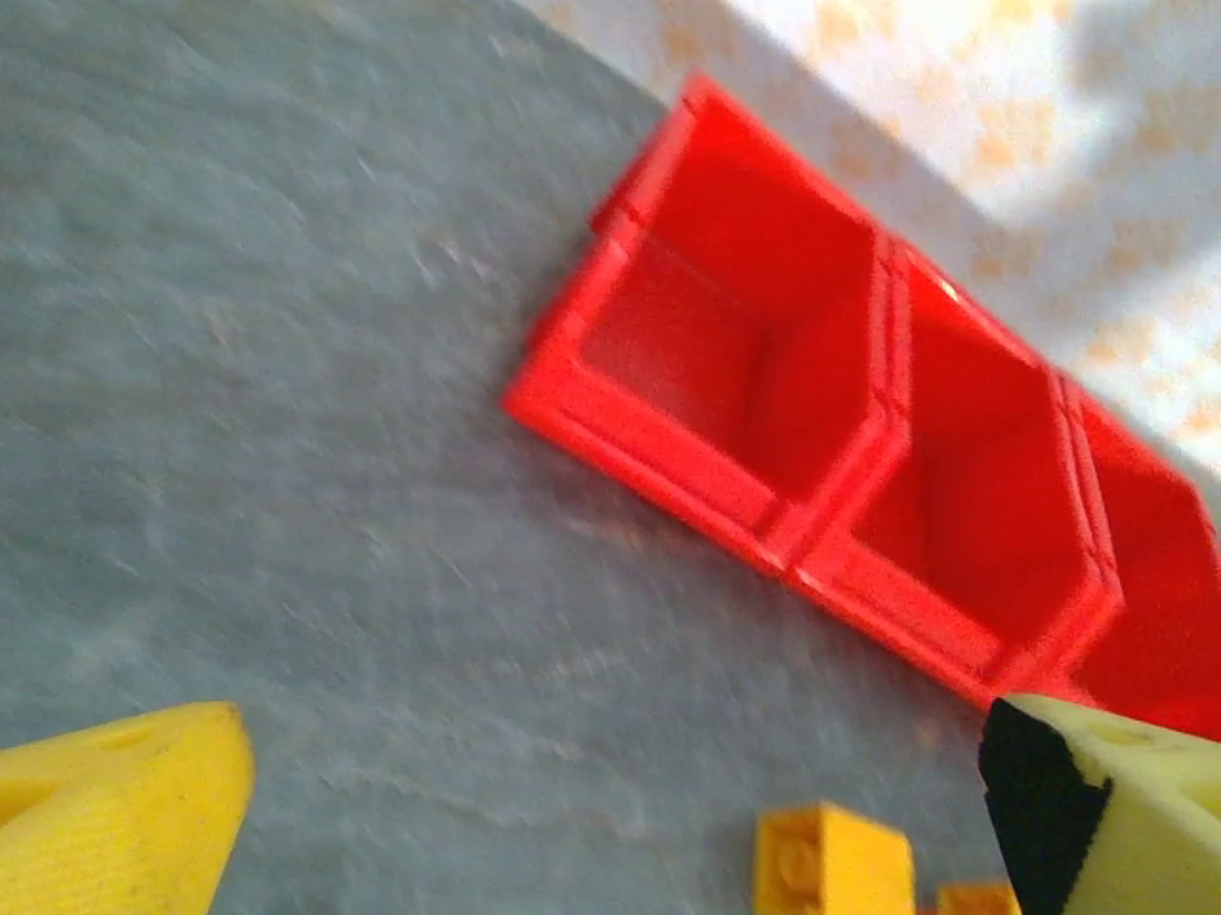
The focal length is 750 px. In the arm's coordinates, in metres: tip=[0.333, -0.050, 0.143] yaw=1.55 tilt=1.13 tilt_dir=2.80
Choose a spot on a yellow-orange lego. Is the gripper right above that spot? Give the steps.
Yellow-orange lego: at (825, 858)
Going straight down, the gripper lands at: (322, 842)
Offset right in the image ~ 0.143 m
Offset up in the image ~ 0.001 m
Image right, in the arm's axes = (cos(yaw), sin(yaw)) = (cos(1.55), sin(1.55)) = (0.021, 1.000)
Image up, in the arm's axes = (-sin(yaw), cos(yaw)) = (-1.000, 0.021)
Move = offset right * image right + offset up * image up = 0.143 * (0.021, 1.000) + 0.001 * (-1.000, 0.021) = (0.002, 0.143) m
New position = tip + move = (0.333, -0.050) + (0.002, 0.143) = (0.335, 0.093) m
Length of the move = sqrt(0.002**2 + 0.143**2) = 0.143 m
Lined up (within 0.02 m)? 0.143 >= 0.02, so no
